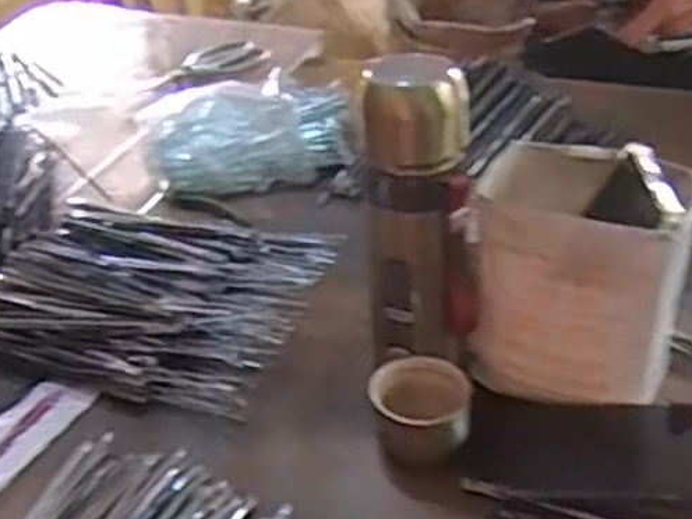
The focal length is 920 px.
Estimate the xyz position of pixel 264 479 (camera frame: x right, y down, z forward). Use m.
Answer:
(-0.053, 0.143, 0.602)

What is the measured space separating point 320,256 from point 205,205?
6.30 inches

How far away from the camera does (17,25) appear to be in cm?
141.0

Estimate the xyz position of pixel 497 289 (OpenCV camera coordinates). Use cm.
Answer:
(9.7, 1.9, 60.4)

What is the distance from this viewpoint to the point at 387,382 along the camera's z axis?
0.624m

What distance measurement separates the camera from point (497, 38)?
1.443 meters

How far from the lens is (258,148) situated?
3.002ft

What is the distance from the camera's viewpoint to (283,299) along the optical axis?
2.422 ft

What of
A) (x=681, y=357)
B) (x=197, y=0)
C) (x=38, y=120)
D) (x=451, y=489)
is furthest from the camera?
(x=197, y=0)

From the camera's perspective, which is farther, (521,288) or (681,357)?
(681,357)

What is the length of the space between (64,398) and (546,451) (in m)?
0.353

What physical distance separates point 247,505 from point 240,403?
9.0 centimetres

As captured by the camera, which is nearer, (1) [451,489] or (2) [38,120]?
(1) [451,489]

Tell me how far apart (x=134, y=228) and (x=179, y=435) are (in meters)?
0.242

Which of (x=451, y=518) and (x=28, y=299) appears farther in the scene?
(x=28, y=299)

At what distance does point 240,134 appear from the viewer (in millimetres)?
929

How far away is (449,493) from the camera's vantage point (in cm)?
59.9

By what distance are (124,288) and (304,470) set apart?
0.217 meters

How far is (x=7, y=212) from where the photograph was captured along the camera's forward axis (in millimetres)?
846

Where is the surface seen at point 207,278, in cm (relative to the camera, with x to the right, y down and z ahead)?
(-11.2, 1.5, 73.9)

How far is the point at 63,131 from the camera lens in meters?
1.104

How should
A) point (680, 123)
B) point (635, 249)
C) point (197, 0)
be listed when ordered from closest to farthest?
1. point (635, 249)
2. point (680, 123)
3. point (197, 0)

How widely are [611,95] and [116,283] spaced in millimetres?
537
